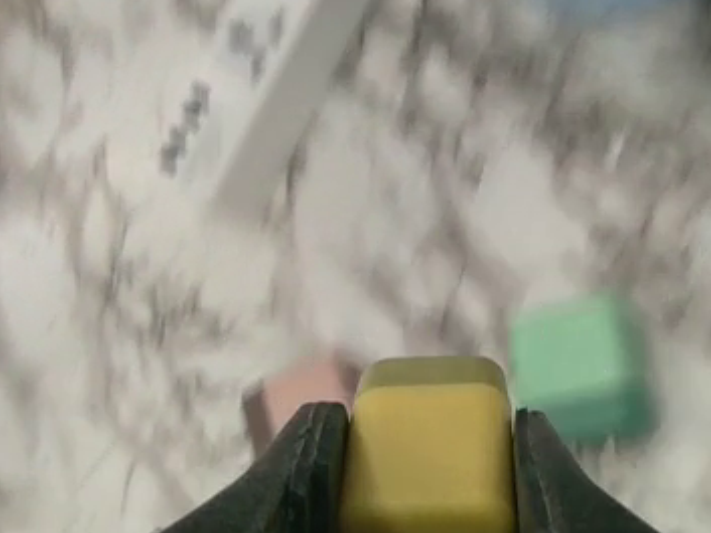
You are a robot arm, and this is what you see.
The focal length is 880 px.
* **the spot at [53, 139] behind the spot at [224, 115] (depth):** 4.6 inches
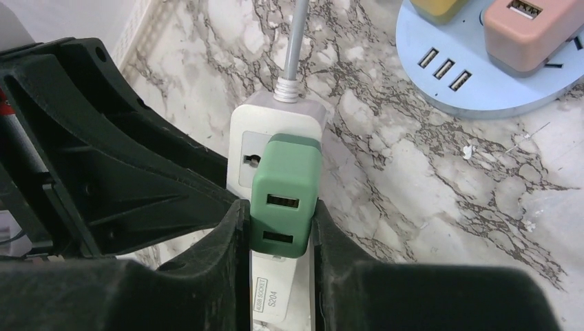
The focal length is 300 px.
* **the spot at [186, 35] behind the spot at [388, 109] (depth):** 4.9 inches
